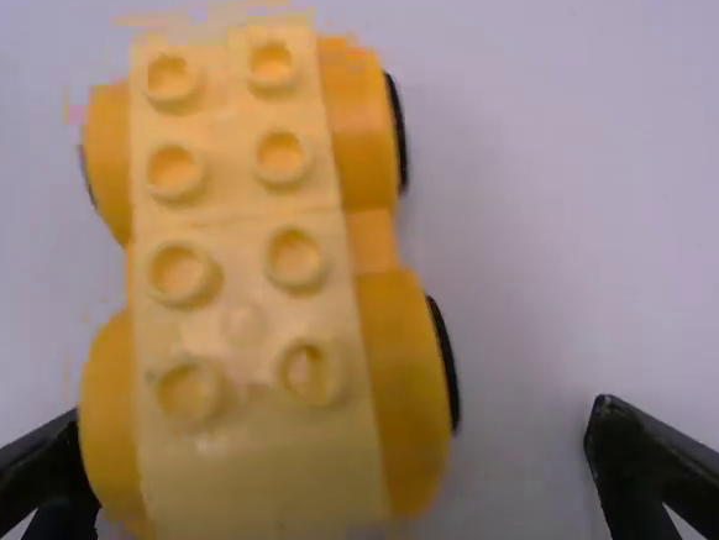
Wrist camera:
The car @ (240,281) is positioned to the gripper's left.
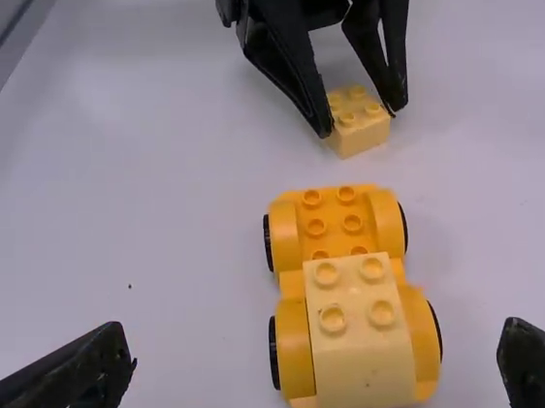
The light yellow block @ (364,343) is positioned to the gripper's right.
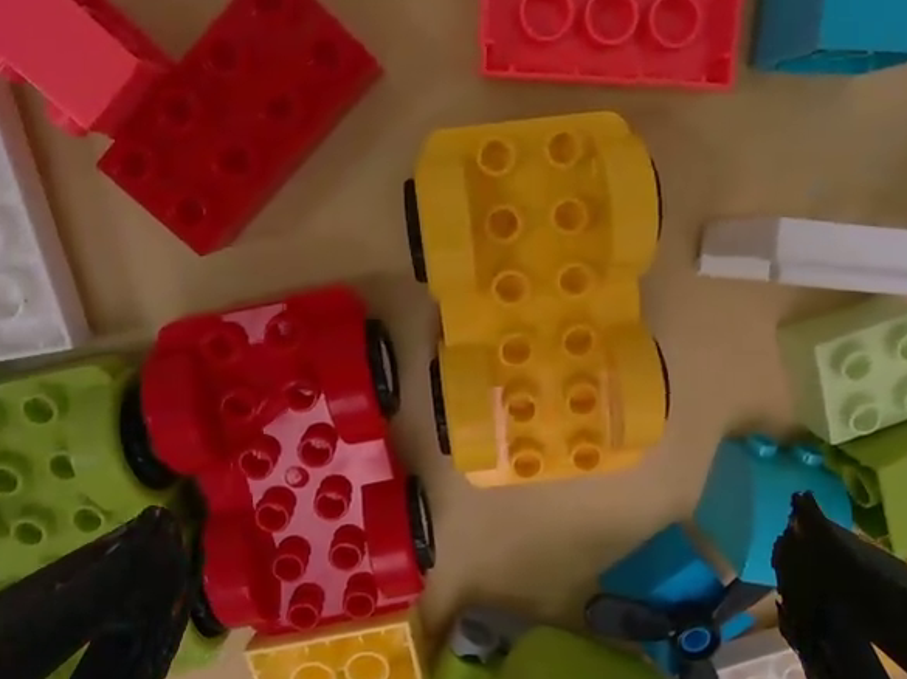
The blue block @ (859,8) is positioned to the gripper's right.
